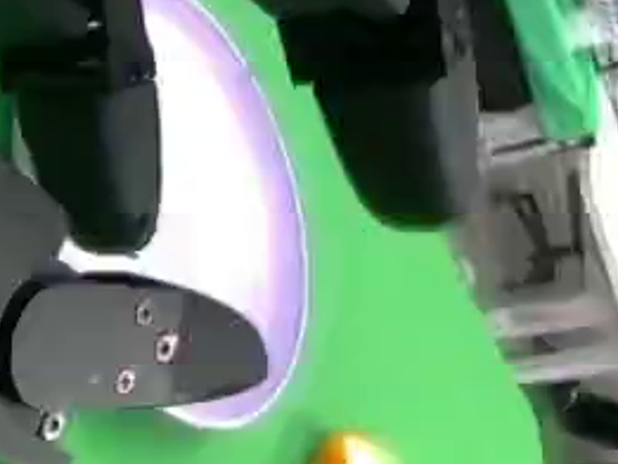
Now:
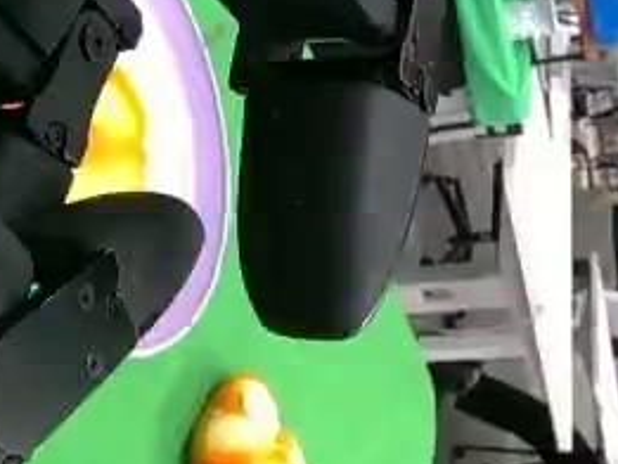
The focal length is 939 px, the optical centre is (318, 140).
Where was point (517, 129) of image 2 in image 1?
[590, 140]
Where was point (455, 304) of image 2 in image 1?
[544, 325]
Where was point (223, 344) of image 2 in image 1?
[317, 398]
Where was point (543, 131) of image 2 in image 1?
[615, 138]
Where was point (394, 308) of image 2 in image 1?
[485, 339]
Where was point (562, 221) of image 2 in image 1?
out of view
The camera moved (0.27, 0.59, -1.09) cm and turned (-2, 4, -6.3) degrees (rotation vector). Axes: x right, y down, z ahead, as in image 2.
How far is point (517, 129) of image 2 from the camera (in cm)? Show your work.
Match in image 1: (590, 140)
Lens distortion: small
Without the rotation = (590, 140) rotated by (2, -4, 6.3) degrees = (521, 133)
Disparity in x = 521 - 517 = 4 px, too small to triangulate
Depth ≈ 118.0 cm
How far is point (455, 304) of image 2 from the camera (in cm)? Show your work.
Match in image 1: (544, 325)
Lens distortion: small
Without the rotation = (544, 325) rotated by (2, -4, 6.3) degrees = (455, 309)
Disparity in y = 309 - 304 = 5 px, too small to triangulate
Depth ≈ 136.6 cm
